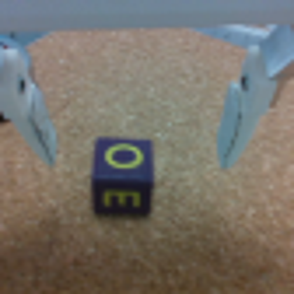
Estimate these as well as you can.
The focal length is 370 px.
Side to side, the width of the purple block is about thirty-two millimetres.
